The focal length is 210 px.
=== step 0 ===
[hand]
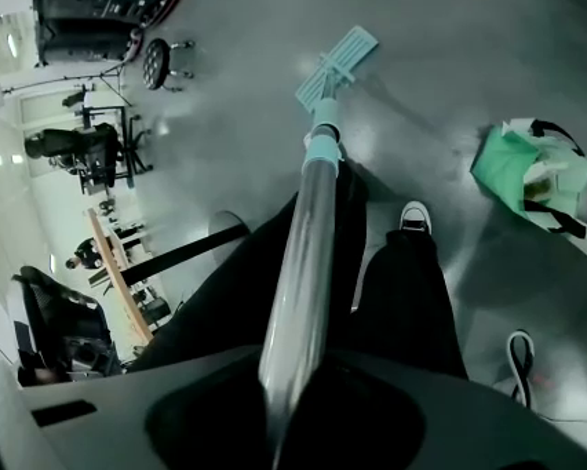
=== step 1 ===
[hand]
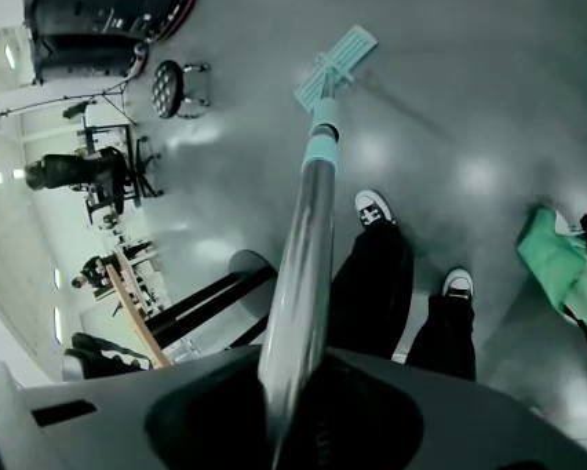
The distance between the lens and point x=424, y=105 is 1.8 feet.
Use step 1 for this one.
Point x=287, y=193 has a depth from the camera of 3.2 feet.
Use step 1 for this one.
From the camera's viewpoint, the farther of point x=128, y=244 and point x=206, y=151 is point x=128, y=244.
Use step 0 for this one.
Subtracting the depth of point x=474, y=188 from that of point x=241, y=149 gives 1.7 feet.
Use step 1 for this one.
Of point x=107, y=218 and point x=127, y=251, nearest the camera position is point x=127, y=251.
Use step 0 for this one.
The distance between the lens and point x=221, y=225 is 4.6 feet.
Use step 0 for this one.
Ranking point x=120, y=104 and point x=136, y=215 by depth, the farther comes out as point x=136, y=215.
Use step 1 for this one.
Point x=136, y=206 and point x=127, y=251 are 3.4 feet apart.
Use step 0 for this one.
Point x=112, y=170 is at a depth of 5.3 feet.
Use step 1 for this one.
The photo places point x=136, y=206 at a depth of 8.8 feet.
